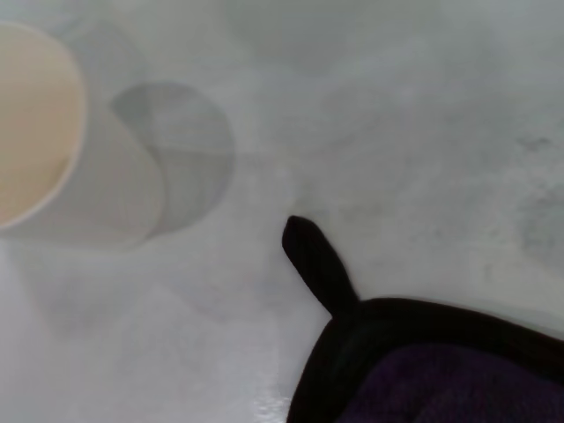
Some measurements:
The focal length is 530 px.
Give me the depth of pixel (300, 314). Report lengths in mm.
300 millimeters.
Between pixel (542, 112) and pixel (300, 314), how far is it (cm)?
17.6 centimeters.
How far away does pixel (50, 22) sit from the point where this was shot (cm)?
36.3 centimeters.
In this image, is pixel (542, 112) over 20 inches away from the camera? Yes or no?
No.
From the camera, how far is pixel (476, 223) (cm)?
29.4 centimeters.
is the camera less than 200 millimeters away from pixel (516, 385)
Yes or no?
No.
